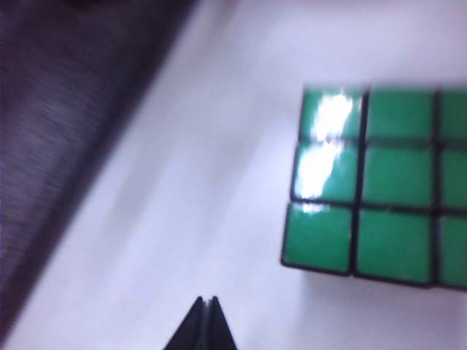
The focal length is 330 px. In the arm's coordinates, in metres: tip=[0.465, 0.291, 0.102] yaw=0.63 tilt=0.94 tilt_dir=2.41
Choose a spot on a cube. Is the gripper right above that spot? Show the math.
Cube: at (395, 243)
Spot straight below the gripper: (256, 302)
Error right in the image ~ 0.052 m
Error up in the image ~ 0.017 m
Image right, in the arm's axes = (cos(yaw), sin(yaw)) = (cos(0.63), sin(0.63)) = (0.808, 0.589)
Image up, in the arm's axes = (-sin(yaw), cos(yaw)) = (-0.589, 0.808)
Move = error right * image right + error up * image up = 0.052 * (0.808, 0.589) + 0.017 * (-0.589, 0.808) = (0.032, 0.044) m
Goal = tip + move = (0.465, 0.291) + (0.032, 0.044) = (0.497, 0.335) m
Length of the move = sqrt(0.032**2 + 0.044**2) = 0.054 m
Lined up (within 0.02 m)? 0.054 >= 0.02, so no
